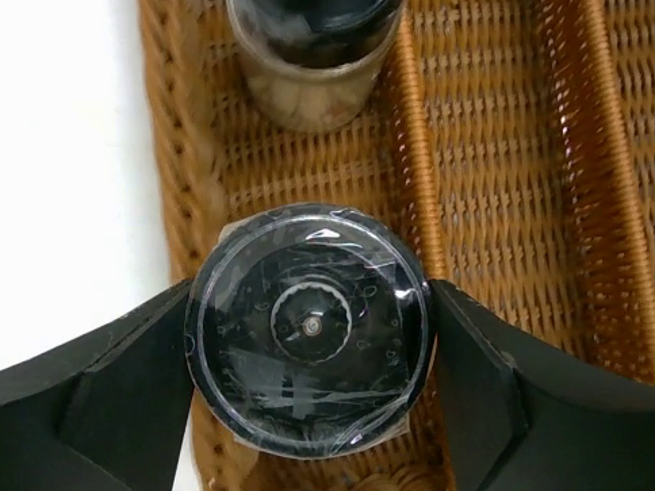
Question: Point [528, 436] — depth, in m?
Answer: 0.07 m

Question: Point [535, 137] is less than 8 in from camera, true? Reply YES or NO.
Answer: NO

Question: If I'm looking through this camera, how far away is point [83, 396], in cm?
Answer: 8 cm

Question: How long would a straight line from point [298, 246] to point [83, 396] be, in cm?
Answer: 6 cm

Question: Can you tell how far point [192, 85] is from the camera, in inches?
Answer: 9 in

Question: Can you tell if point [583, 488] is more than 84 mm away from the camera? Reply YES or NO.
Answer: NO

